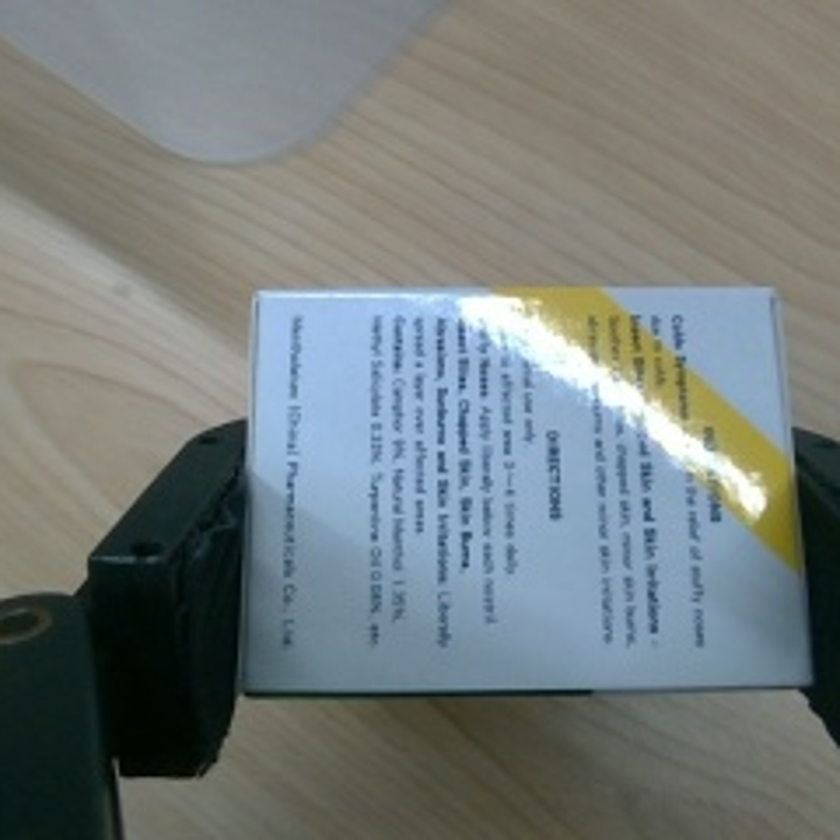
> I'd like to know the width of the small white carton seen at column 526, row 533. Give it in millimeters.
I'd estimate 61 millimeters.
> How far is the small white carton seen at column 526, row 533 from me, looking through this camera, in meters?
Its depth is about 0.084 meters.
